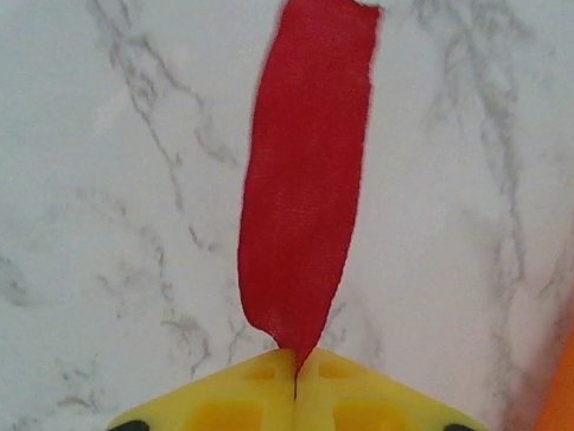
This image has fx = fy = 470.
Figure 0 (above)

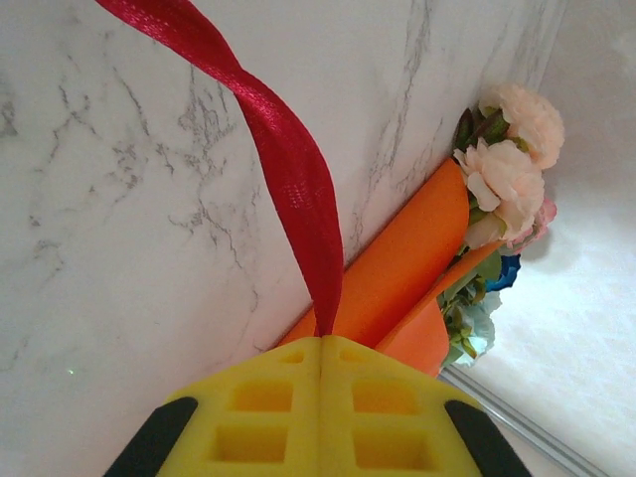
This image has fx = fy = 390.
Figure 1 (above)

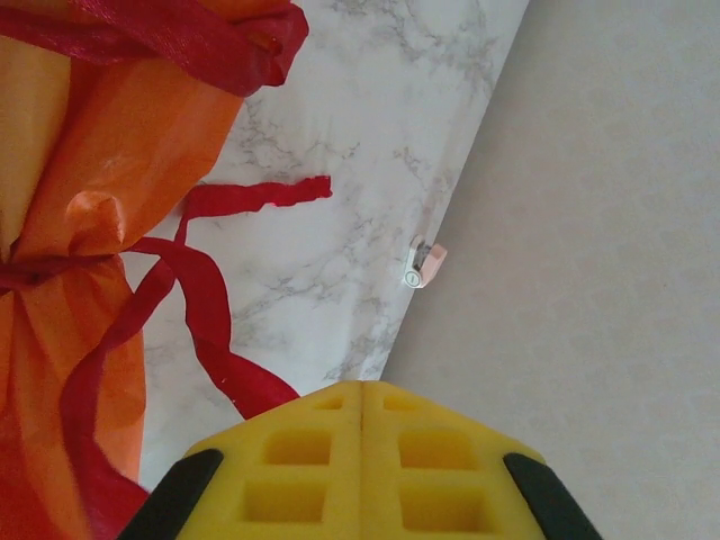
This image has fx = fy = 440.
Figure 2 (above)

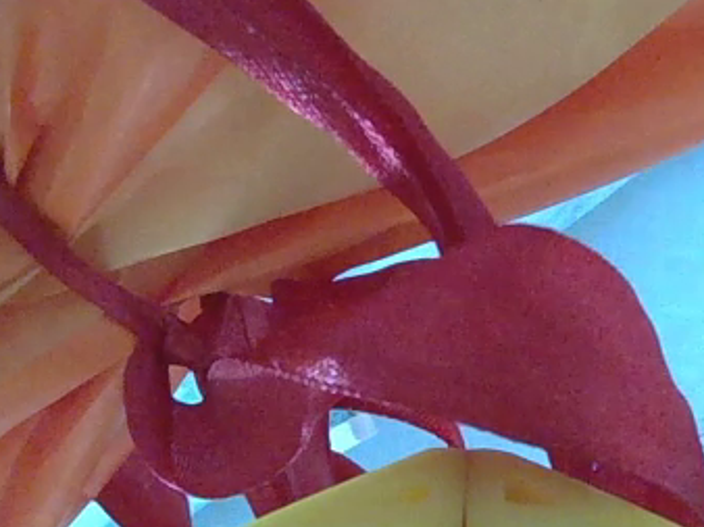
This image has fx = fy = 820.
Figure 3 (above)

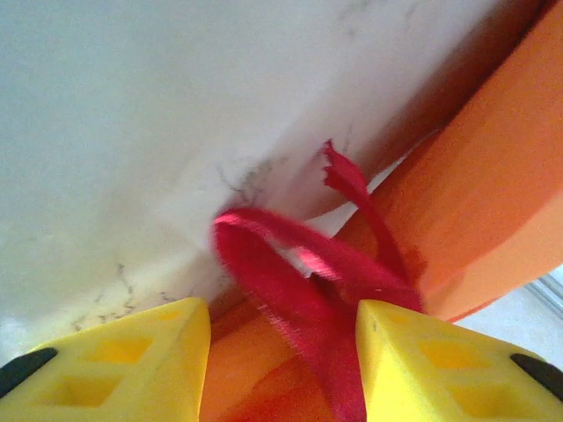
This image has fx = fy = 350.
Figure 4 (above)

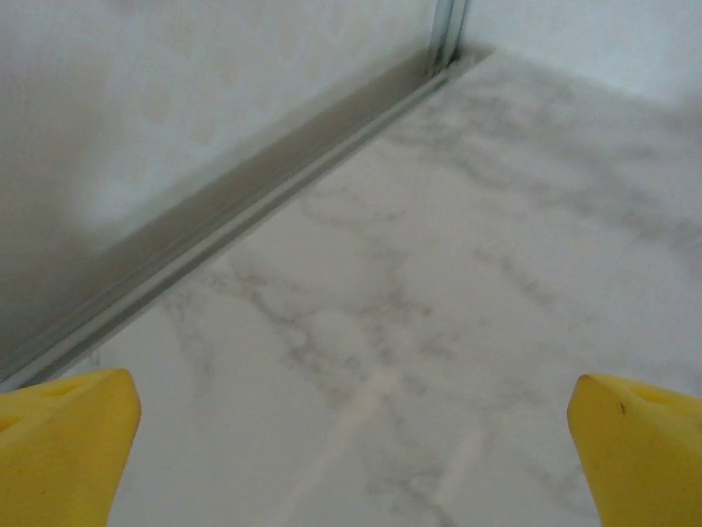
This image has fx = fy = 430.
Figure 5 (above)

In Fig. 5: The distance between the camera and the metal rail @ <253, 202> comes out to 370 mm.
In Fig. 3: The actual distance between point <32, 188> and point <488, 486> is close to 65 mm.
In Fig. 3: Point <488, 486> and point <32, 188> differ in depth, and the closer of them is point <488, 486>.
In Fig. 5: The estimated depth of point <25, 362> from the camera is 269 mm.
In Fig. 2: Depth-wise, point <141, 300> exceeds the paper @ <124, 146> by 58 mm.
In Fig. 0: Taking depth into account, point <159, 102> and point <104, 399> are 102 mm apart.
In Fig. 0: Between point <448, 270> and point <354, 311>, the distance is 57 mm.
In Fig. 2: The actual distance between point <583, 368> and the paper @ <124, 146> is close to 611 mm.
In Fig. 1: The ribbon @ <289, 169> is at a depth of 90 mm.
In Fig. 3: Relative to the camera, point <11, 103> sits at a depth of 98 mm.
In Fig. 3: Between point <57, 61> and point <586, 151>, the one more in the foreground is point <57, 61>.
